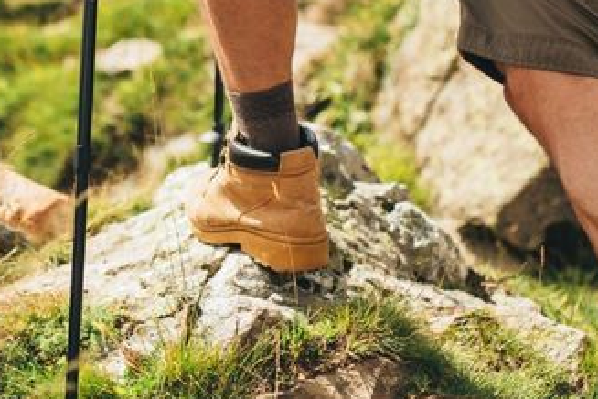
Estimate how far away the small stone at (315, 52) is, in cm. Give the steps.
Opposite edges: (315, 21), (298, 86)
True size ≈ 32.2 cm
Apparent size = √((315 − 298)² + (86 − 21)²) = 67 px
Focal length ≈ 1550 px
Depth = focal length × true size / apparent size = 1550 × 32.2 / 67 = 744.9 cm
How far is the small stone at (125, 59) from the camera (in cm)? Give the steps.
Opposite edges: (96, 63), (163, 51)
True size ≈ 34.1 cm
Apparent size = √((163 − 96)² + (63 − 51)²) = 68 px
Depth = focal length × true size / apparent size = 1550 × 34.1 / 68 = 777.3 cm
